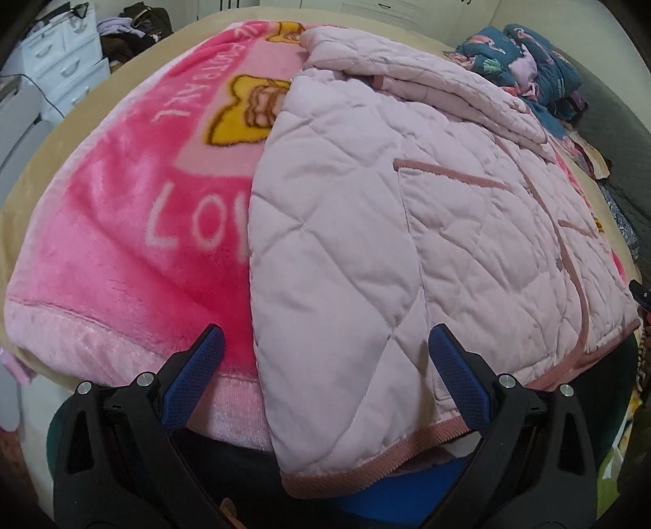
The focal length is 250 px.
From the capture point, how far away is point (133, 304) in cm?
10.3

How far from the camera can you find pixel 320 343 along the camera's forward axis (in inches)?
3.61

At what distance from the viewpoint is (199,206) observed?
150 mm

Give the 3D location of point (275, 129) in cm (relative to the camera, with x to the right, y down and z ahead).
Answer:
(-4.0, -10.3, 17.7)

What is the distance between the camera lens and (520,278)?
0.14 metres

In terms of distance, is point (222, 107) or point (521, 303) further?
point (222, 107)

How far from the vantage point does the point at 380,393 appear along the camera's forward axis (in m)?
0.09

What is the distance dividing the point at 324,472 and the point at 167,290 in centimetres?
11.7

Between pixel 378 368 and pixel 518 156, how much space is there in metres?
0.38

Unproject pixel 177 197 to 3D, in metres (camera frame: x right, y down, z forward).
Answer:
(-0.103, -0.043, 0.149)

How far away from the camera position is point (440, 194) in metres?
0.16

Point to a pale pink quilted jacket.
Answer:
(366,228)

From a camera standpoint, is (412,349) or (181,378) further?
(412,349)

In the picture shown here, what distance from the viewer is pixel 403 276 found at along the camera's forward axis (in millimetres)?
124

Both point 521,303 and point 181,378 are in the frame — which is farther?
point 521,303

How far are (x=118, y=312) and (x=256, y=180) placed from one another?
4.47 inches

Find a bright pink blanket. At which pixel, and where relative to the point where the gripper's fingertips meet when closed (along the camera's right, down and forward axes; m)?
(134, 228), offset (-0.127, -0.055, 0.000)

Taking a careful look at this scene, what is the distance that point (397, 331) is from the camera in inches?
4.44

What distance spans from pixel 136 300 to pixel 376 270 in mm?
128
